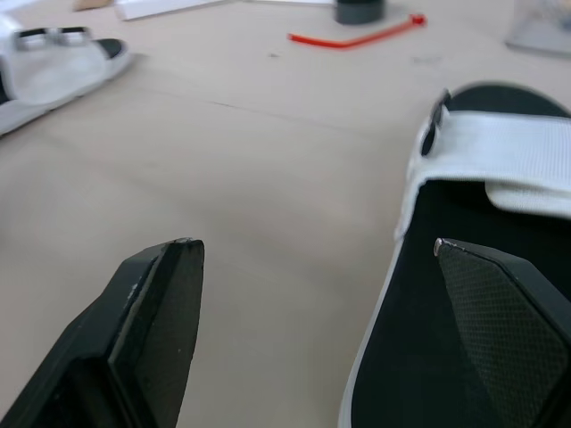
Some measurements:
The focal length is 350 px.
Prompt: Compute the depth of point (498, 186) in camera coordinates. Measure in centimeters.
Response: 15.7 cm

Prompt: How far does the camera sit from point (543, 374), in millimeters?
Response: 59 mm

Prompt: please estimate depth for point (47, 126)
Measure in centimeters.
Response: 34.1 cm

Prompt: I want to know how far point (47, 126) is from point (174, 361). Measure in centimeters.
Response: 36.3 cm

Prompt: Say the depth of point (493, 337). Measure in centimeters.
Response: 7.3 cm

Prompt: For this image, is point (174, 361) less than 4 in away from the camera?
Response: yes

